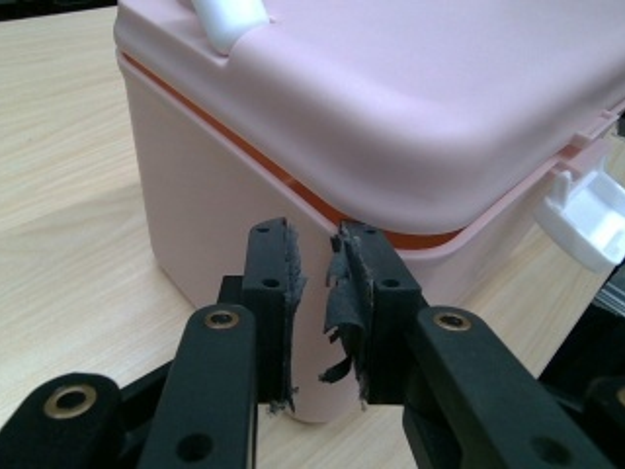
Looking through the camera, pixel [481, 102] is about 11.3 cm away.
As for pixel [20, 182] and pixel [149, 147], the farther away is pixel [20, 182].
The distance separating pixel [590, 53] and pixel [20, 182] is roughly 32.3 cm.
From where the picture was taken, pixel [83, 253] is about 24.5 cm away.
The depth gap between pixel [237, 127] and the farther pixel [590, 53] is 2.1 cm.
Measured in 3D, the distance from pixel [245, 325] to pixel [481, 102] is 8.6 cm.
